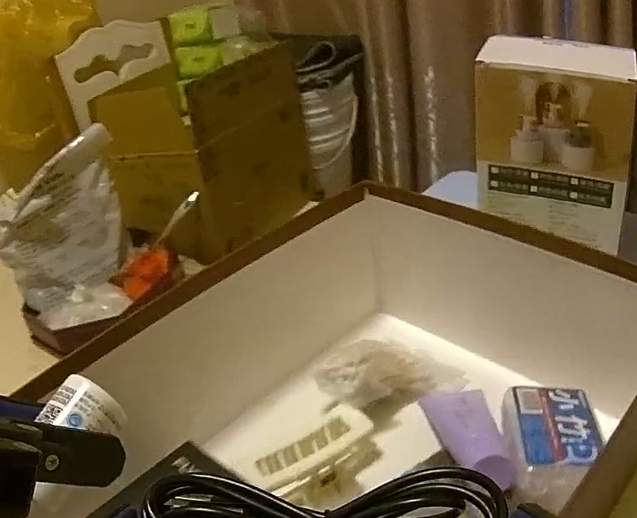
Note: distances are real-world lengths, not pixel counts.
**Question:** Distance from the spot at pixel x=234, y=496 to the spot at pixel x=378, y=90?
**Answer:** Approximately 156.8 cm

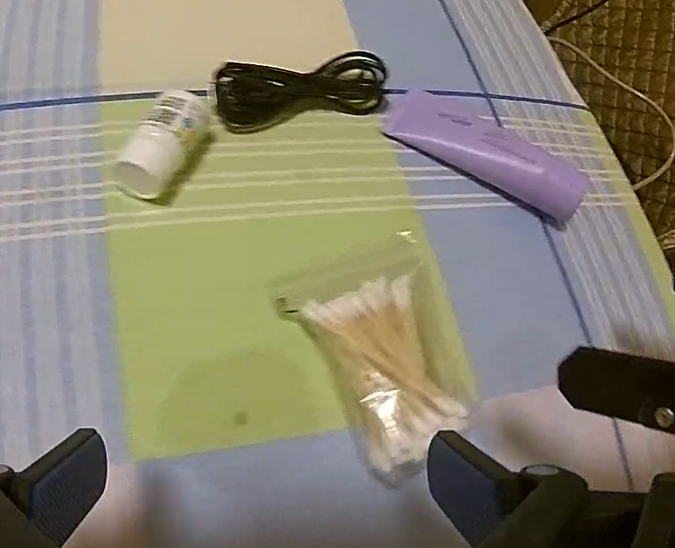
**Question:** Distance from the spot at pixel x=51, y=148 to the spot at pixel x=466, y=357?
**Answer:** Approximately 21.2 cm

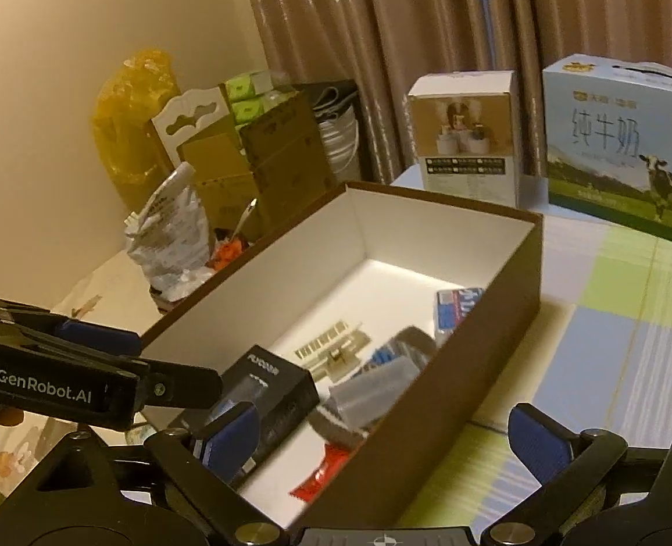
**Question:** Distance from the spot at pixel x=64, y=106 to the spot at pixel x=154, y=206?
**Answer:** Approximately 68.0 cm

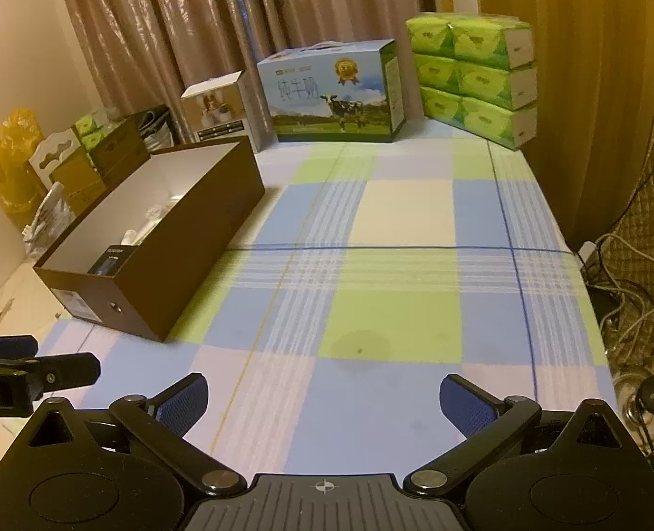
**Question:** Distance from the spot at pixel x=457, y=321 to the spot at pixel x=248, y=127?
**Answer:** Approximately 60.9 cm

